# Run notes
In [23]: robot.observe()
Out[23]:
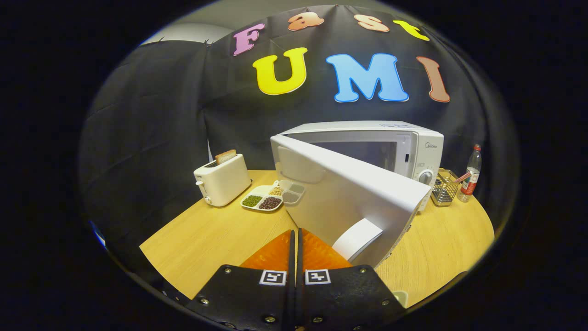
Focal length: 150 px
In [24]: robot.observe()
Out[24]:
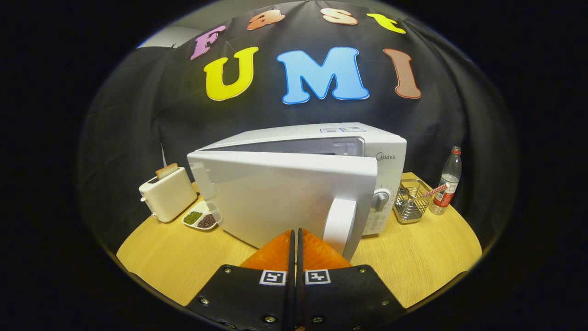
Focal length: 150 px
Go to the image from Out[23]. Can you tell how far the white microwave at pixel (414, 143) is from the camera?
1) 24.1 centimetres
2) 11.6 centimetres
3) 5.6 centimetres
1) 24.1 centimetres
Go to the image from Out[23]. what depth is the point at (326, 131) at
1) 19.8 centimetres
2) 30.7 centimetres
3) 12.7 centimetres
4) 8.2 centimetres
2) 30.7 centimetres
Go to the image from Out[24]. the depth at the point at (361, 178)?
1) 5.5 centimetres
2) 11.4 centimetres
2) 11.4 centimetres
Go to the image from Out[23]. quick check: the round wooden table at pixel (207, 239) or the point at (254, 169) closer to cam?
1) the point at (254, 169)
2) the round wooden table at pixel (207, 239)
2) the round wooden table at pixel (207, 239)
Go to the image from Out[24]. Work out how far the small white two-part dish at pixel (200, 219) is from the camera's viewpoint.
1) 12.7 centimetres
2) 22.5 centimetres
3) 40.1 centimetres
3) 40.1 centimetres
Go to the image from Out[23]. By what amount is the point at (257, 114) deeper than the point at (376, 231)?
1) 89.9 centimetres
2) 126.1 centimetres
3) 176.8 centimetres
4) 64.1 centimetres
4) 64.1 centimetres
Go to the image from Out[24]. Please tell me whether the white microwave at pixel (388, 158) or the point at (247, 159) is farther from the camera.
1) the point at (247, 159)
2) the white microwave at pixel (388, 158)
2) the white microwave at pixel (388, 158)
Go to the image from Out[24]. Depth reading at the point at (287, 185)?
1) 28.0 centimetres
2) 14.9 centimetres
2) 14.9 centimetres
